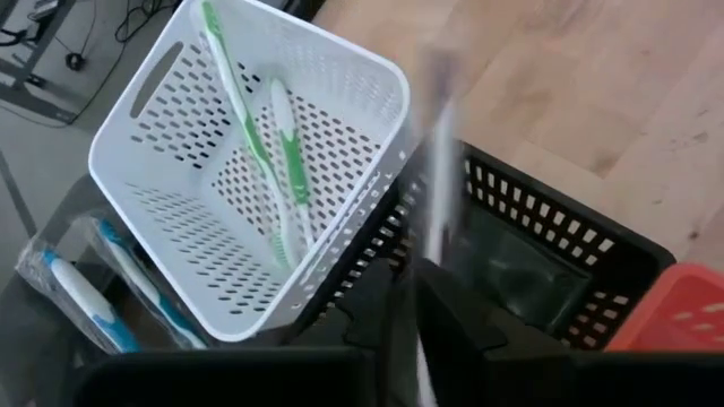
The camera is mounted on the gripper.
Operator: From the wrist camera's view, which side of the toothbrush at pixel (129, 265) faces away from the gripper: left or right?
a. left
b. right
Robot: a. left
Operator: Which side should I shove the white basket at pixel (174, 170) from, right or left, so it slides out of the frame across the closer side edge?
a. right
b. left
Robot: a. right
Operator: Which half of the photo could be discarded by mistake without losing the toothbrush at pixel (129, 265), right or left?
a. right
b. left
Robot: a. right
